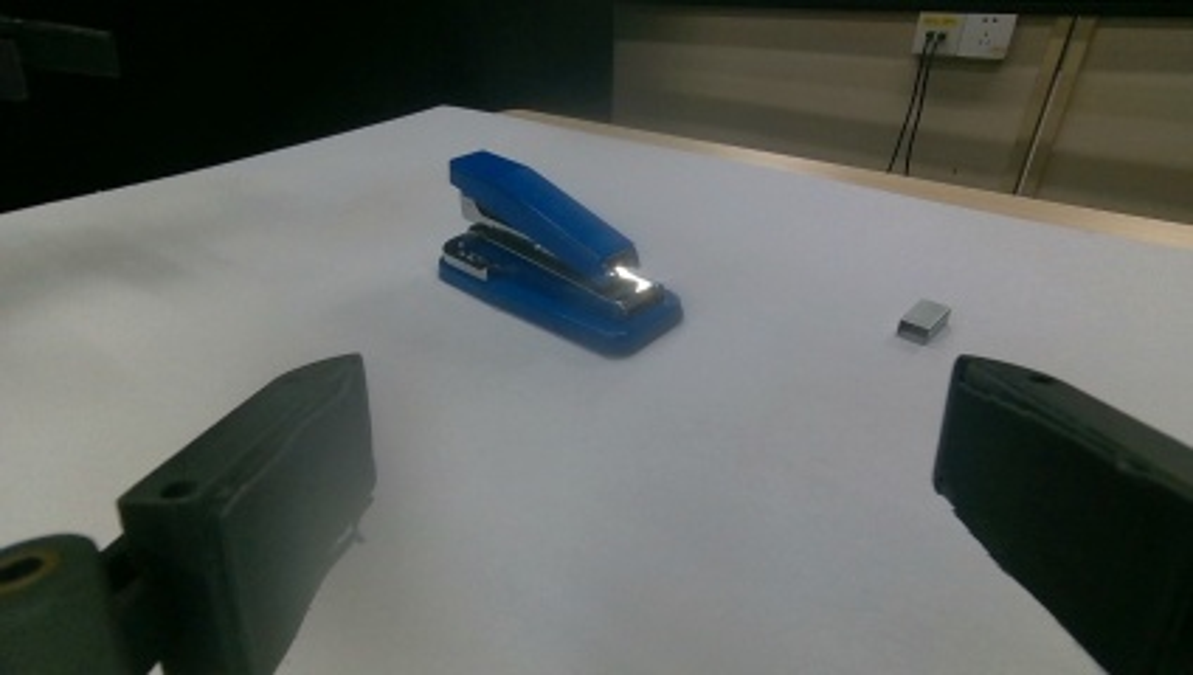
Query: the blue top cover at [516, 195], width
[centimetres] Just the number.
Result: 2.6
